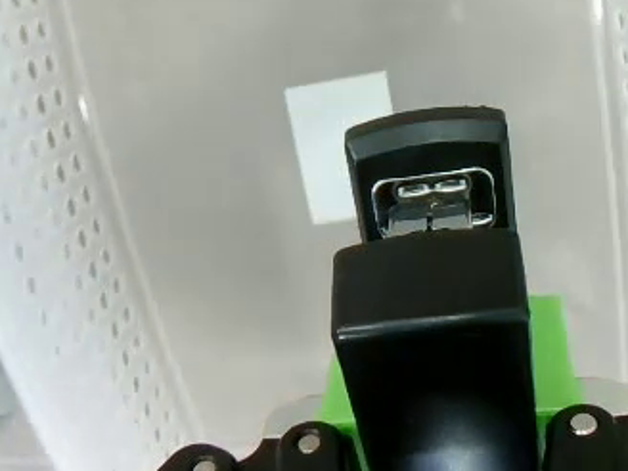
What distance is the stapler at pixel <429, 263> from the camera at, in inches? 3.7 in
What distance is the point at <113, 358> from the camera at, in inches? 9.6 in
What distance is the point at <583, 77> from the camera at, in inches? 8.7 in
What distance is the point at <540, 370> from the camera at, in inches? 4.6 in
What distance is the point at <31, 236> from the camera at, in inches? 8.2 in
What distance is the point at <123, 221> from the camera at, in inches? 10.0 in
